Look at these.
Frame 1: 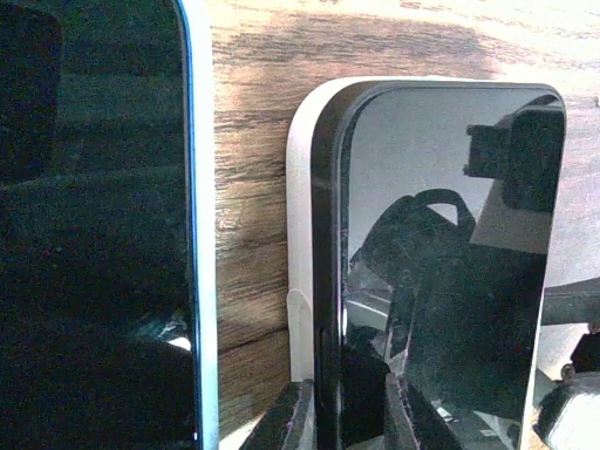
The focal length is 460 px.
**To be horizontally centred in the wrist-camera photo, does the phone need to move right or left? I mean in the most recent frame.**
Left

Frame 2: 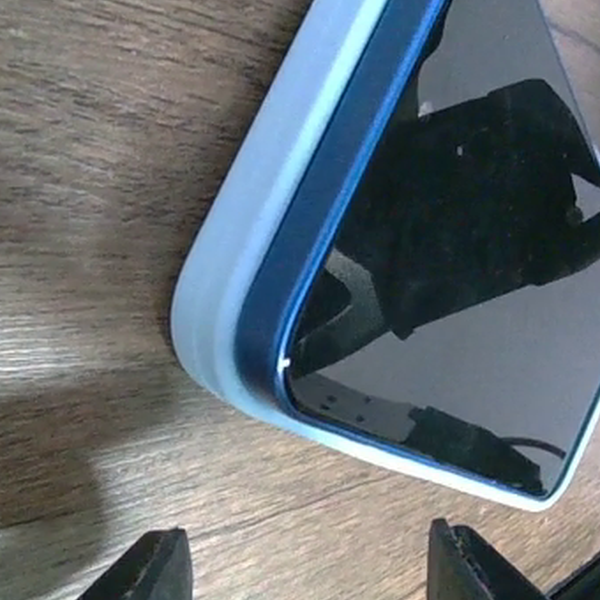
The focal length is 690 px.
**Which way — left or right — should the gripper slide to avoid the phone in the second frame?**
Left

